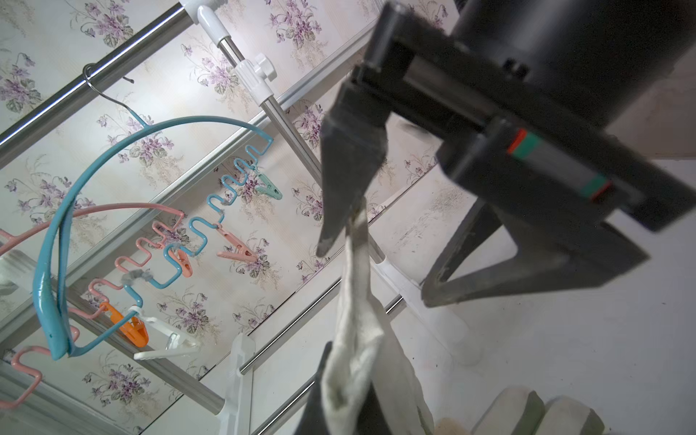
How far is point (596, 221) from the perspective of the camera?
0.200 ft

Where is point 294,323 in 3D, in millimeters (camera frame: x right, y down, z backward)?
(-104, 216, -517)

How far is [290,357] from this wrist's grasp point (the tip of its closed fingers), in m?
0.468

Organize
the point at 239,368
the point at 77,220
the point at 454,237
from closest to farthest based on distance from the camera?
the point at 454,237
the point at 239,368
the point at 77,220

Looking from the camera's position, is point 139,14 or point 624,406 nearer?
point 624,406

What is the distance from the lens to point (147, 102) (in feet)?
1.804

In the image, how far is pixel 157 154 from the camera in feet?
1.879

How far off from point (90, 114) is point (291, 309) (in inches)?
23.67

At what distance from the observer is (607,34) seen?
5.5 cm

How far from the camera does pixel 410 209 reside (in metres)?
0.633

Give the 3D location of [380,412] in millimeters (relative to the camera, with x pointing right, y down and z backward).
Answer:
(9, 48, -63)

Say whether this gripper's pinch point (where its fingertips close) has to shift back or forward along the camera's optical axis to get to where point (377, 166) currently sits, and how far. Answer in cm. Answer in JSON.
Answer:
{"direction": "back", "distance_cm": 1.7}

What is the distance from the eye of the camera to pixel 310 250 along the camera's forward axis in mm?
724

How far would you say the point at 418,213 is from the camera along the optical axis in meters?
0.595

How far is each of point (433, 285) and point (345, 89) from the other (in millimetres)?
93

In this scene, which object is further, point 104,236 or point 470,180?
point 104,236

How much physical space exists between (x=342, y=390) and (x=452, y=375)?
294 mm

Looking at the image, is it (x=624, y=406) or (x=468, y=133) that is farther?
(x=624, y=406)

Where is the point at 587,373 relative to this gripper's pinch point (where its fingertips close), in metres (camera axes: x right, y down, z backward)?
(0.230, 0.090, -0.135)

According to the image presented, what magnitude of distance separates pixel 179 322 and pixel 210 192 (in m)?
0.326

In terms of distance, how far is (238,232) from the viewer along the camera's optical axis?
2.161ft

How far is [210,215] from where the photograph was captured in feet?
2.066

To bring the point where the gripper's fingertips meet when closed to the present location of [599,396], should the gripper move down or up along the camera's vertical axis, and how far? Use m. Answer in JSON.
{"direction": "down", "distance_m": 0.100}

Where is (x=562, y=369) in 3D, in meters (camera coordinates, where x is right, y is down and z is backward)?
(0.217, 0.144, -0.242)

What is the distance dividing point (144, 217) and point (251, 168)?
25.1 centimetres

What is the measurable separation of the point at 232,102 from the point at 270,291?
1.579 feet

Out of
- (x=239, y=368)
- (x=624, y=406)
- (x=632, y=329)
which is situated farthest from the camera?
(x=239, y=368)
